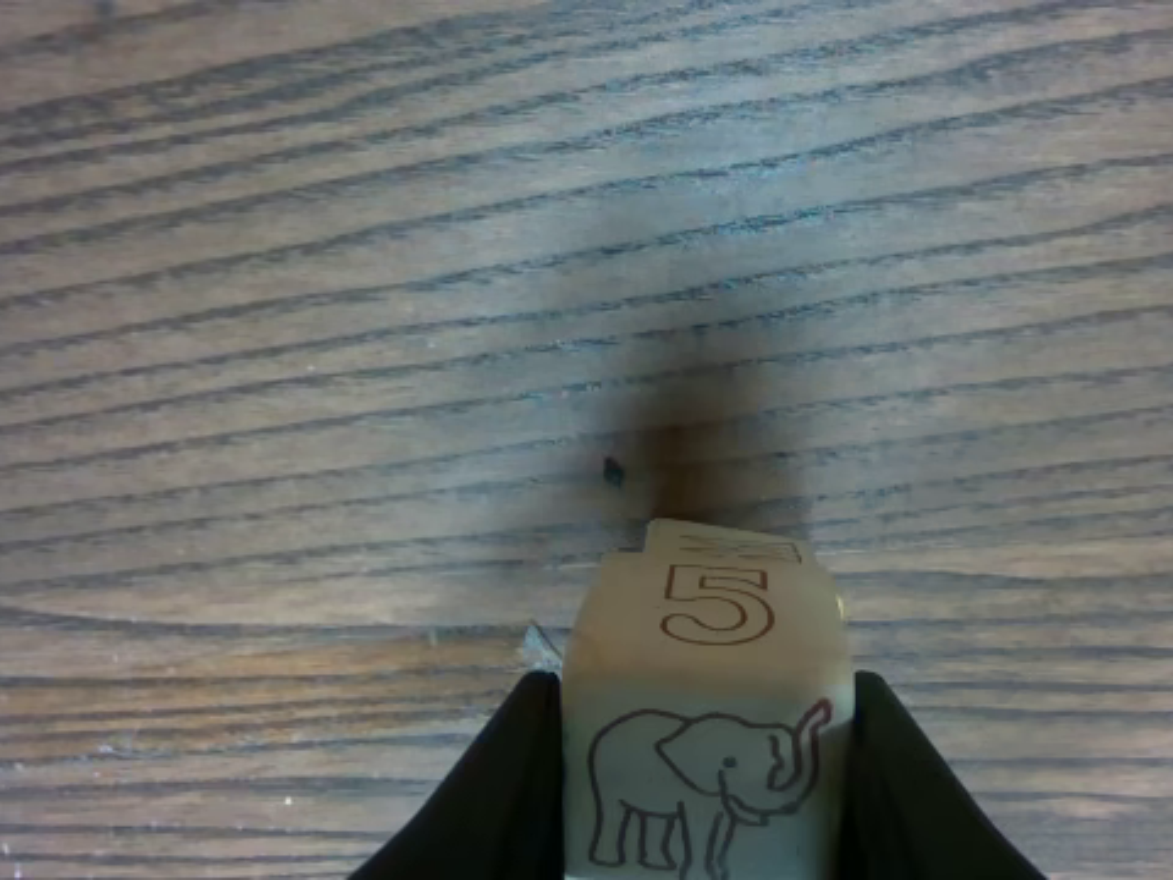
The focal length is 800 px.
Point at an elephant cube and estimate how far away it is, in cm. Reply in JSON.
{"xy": [709, 671], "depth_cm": 8.5}
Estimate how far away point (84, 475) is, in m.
0.144
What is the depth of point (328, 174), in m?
0.138
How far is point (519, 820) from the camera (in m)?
0.070
